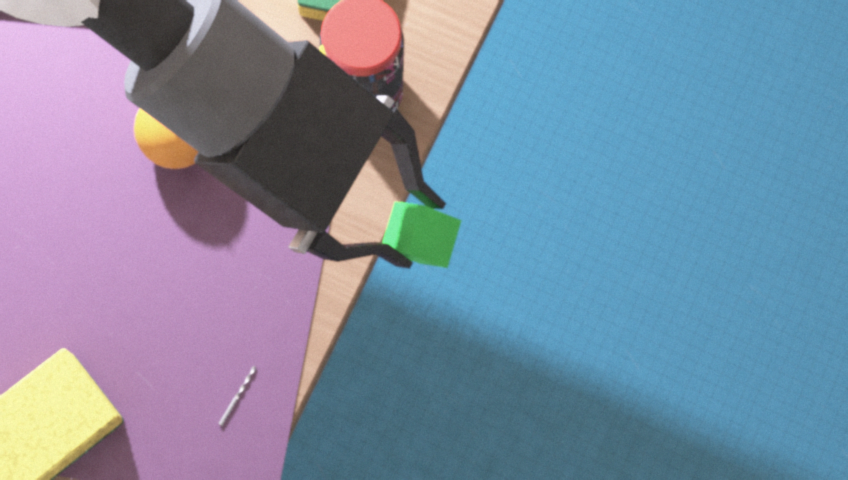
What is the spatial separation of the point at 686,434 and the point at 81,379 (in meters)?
1.041

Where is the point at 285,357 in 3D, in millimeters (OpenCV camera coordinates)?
(-110, 93, 1061)

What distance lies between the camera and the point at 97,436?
3.346 feet

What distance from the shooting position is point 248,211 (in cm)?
108.9

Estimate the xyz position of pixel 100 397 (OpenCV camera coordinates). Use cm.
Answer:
(-24.6, 12.0, 101.9)

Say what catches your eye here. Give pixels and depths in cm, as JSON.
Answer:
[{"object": "block", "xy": [422, 233], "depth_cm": 73.5}]

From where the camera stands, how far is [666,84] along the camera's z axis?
1964 mm

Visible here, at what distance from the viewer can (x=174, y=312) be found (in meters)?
1.067

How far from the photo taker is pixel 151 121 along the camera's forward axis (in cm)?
104.7

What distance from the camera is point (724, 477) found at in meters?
1.827

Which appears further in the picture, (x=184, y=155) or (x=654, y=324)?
(x=654, y=324)

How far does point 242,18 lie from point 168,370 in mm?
472

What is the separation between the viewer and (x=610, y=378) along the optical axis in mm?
1856

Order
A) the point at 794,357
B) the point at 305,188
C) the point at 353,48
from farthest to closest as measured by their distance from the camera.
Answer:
the point at 794,357
the point at 353,48
the point at 305,188

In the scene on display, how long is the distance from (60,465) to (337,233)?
0.920 ft

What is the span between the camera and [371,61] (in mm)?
989

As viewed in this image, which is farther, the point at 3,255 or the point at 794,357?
the point at 794,357

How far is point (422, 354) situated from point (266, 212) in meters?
1.160
